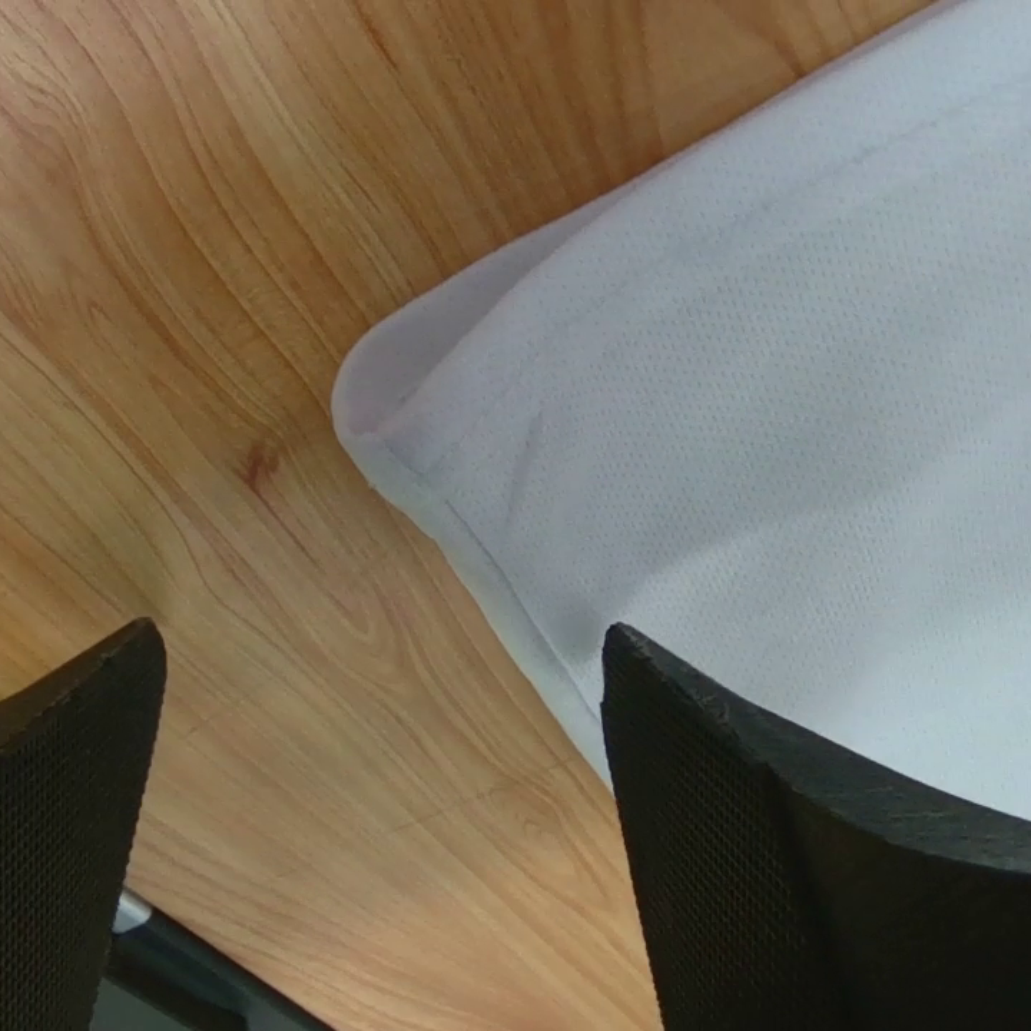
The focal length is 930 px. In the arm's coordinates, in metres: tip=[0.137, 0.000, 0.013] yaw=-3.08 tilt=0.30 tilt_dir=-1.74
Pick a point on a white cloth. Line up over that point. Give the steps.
White cloth: pixel (834, 417)
Going straight down, the gripper lands at: (377, 604)
Error right in the image ≈ 0.069 m
Error up in the image ≈ 0.035 m
Image right, in the arm's axes = (cos(yaw), sin(yaw)) = (cos(-3.08), sin(-3.08)) = (-0.998, -0.062)
Image up, in the arm's axes = (-sin(yaw), cos(yaw)) = (0.062, -0.998)
Move = error right · image right + error up · image up = 0.069 · (-0.998, -0.062) + 0.035 · (0.062, -0.998) = (-0.067, -0.039) m
Goal = tip + move = (0.137, 0.000) + (-0.067, -0.039) = (0.070, -0.039) m
Length of the move = √((-0.067)² + (-0.039)²) = 0.078 m
Lined up before moving (within 0.02 m)? 0.078 ≥ 0.02, so no
